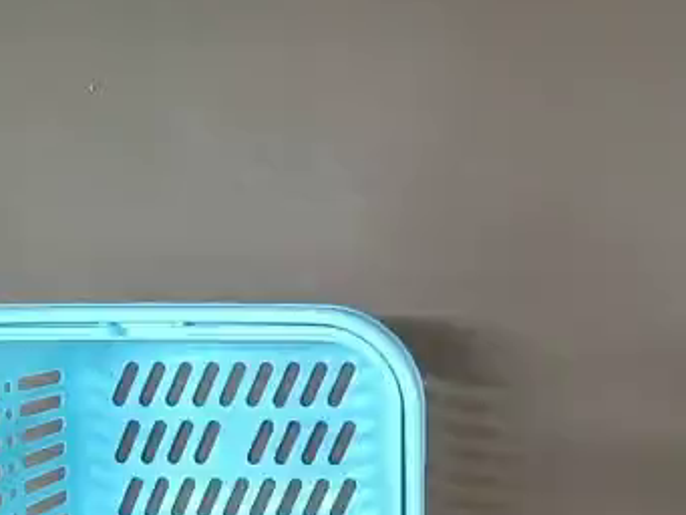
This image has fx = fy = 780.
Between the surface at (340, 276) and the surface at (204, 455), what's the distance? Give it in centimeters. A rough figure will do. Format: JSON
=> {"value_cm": 18}
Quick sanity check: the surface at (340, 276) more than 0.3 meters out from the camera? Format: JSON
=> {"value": true}
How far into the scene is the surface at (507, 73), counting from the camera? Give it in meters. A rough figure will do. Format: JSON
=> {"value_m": 0.61}
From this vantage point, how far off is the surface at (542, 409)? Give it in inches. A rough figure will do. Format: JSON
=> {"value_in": 24}
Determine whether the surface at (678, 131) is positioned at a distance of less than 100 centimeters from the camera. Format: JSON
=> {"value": true}
